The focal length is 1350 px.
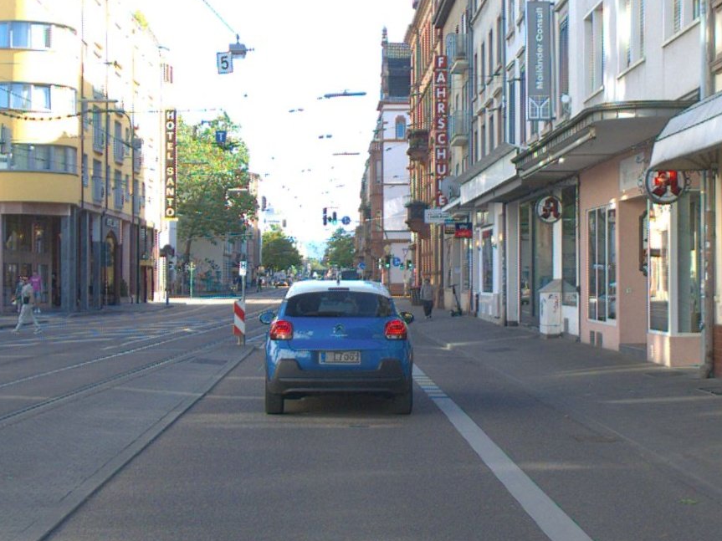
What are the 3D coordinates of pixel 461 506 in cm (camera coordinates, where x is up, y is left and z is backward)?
(-154, -68, -925)

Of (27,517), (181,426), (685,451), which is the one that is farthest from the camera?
(181,426)

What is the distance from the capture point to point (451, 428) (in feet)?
45.9

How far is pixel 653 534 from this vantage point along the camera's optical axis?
8.11 m

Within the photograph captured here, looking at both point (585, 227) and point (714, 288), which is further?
point (585, 227)

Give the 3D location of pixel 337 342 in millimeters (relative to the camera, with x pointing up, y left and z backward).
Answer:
(-747, 252, -14675)

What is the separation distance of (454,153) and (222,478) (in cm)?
5075

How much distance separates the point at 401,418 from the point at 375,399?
0.44 m

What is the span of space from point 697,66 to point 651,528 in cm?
1283

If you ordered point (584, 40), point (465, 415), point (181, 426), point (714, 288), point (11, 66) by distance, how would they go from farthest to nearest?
1. point (11, 66)
2. point (584, 40)
3. point (714, 288)
4. point (465, 415)
5. point (181, 426)

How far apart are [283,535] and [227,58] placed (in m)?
19.1

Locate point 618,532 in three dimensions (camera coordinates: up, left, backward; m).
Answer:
(-1.52, -1.57, -8.25)

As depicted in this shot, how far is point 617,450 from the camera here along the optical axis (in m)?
12.3

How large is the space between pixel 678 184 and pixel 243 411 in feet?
23.6

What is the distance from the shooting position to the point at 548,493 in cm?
964

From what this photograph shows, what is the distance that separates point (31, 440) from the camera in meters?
12.5

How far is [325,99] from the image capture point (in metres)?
42.3

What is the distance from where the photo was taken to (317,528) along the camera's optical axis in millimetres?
8355

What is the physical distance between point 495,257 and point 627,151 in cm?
2070

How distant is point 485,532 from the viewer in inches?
325

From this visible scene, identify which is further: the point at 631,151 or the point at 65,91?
the point at 65,91

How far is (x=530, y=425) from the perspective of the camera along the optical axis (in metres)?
14.5
